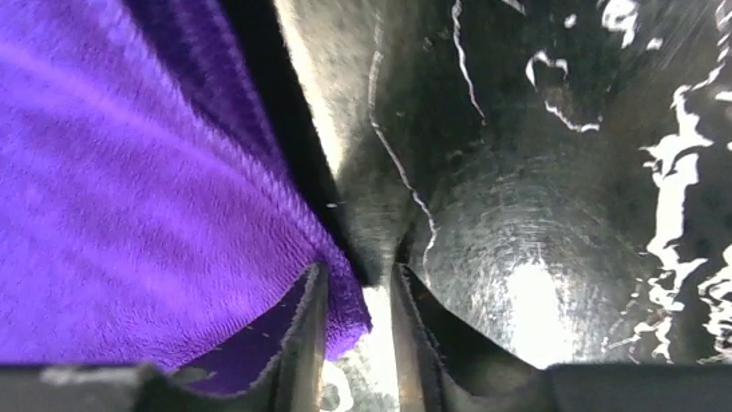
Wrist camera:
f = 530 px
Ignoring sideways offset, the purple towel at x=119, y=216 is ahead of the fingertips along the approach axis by 13mm.
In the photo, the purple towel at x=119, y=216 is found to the left of the gripper.
